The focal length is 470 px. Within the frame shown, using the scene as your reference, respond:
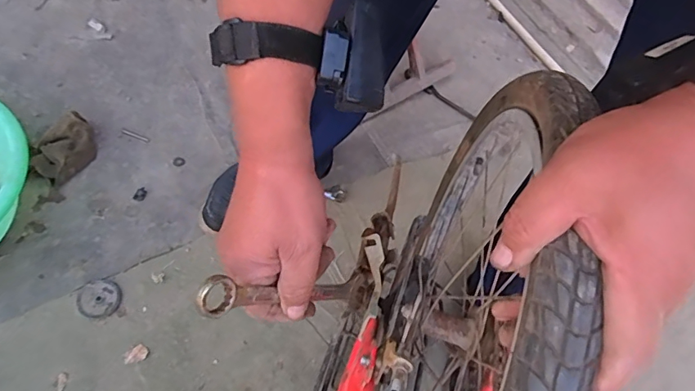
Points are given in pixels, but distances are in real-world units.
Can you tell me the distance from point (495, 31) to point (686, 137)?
43.57 inches

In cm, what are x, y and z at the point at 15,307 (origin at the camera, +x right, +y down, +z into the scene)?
(-47.5, 16.1, 67.4)

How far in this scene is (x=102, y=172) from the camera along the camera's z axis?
81.4cm

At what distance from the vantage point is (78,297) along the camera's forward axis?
2.272 ft

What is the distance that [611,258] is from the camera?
0.21 metres

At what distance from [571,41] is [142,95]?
3.457 feet

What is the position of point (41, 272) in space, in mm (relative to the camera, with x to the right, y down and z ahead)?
(-456, 115, 701)

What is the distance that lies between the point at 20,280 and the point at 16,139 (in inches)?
8.07

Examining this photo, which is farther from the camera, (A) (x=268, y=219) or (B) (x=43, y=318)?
(B) (x=43, y=318)

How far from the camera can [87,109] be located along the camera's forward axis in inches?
34.26

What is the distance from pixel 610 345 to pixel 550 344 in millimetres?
27

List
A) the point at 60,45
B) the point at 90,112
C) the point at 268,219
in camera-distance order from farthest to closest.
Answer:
the point at 60,45
the point at 90,112
the point at 268,219

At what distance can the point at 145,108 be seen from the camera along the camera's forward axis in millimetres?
899

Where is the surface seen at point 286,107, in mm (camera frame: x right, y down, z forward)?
(-39, -56, 301)

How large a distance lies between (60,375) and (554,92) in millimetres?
690

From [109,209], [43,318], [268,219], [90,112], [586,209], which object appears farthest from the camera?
[90,112]

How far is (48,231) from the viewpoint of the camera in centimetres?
74.2

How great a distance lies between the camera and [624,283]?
20.8 centimetres

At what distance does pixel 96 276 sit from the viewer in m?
0.72

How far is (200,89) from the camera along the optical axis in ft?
3.09

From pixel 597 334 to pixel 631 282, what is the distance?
2.8cm

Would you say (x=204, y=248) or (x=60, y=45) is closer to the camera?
(x=204, y=248)

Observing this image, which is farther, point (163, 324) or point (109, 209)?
point (109, 209)
